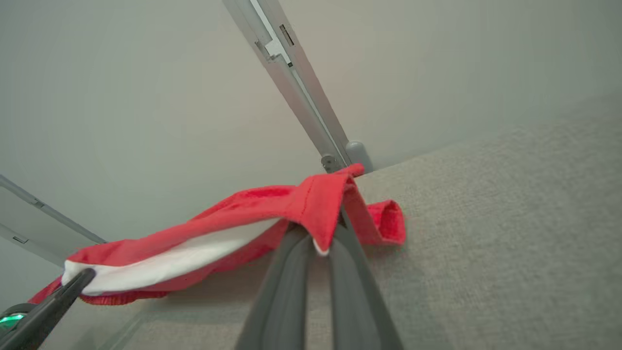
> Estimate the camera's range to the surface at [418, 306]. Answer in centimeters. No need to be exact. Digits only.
15
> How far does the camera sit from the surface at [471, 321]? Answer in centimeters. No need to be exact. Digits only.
13
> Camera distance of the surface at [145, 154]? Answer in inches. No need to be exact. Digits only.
24
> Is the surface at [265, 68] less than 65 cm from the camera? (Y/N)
Y.
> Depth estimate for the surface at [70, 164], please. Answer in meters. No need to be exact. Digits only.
0.66
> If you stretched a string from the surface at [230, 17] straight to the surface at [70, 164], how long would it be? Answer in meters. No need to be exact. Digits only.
0.66
